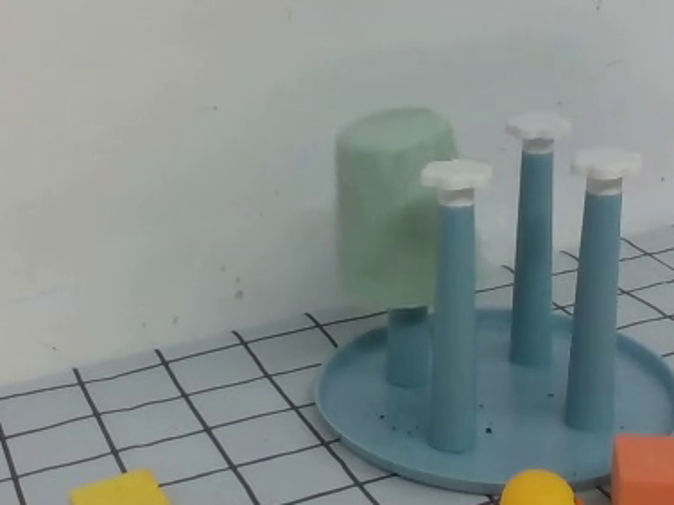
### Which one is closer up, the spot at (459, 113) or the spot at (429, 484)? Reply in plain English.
Measured from the camera, the closer of the spot at (459, 113) and the spot at (429, 484) is the spot at (429, 484).

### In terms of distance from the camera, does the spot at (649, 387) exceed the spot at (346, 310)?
Nope

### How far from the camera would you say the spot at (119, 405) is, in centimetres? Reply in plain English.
The camera depth at the spot at (119, 405) is 57cm.

